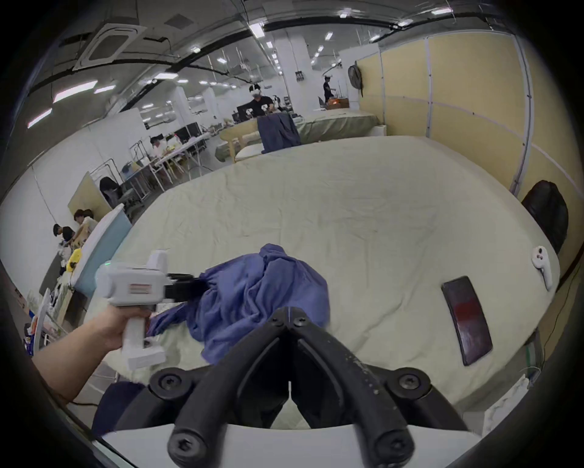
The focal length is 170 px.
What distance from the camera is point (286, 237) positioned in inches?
16.65

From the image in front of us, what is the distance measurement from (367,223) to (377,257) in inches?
4.05

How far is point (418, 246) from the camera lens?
31.0 cm

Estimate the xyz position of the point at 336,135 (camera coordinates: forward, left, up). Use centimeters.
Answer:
(175.7, -51.8, 114.6)

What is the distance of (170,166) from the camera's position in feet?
10.899

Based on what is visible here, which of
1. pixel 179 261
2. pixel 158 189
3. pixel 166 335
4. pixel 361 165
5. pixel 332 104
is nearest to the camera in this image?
pixel 166 335

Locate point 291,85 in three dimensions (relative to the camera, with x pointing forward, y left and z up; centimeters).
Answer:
(462.3, 1.4, 524.4)

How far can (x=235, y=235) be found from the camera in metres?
0.475

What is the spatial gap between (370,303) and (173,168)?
4.970 meters

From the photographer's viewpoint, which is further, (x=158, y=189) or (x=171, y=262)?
(x=158, y=189)

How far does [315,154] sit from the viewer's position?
0.794 metres

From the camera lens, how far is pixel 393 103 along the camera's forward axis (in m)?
1.467

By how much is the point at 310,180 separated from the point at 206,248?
42.3 centimetres

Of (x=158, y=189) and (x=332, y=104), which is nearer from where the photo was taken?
(x=158, y=189)

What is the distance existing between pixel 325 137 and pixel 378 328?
6.638 ft

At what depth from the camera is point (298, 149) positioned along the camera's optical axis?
0.925m

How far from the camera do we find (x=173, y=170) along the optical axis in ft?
11.719

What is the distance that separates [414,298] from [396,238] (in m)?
0.146

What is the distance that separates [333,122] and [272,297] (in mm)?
1995

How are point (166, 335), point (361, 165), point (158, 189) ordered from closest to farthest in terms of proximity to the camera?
1. point (166, 335)
2. point (361, 165)
3. point (158, 189)

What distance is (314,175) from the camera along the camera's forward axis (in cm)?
62.6

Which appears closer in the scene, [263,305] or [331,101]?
[263,305]

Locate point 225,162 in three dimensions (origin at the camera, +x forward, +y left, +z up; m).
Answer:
(2.101, 0.908, 0.979)
